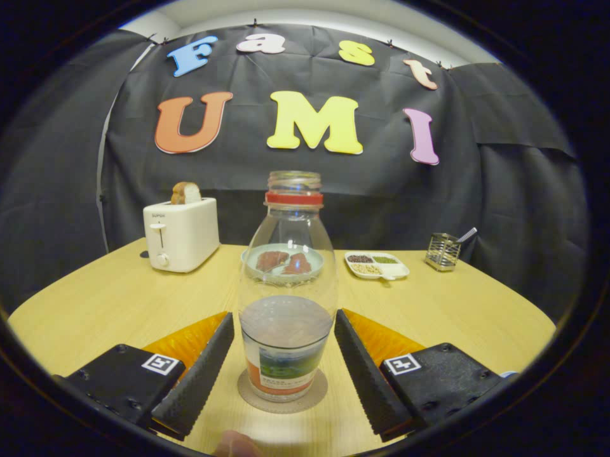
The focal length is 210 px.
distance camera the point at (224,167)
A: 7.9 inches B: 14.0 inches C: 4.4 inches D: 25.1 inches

D

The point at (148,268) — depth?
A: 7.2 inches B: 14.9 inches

B

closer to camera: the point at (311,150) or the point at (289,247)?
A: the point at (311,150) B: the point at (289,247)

B

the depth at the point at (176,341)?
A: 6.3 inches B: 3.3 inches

B

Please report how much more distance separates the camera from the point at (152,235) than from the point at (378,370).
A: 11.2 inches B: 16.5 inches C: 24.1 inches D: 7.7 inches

A

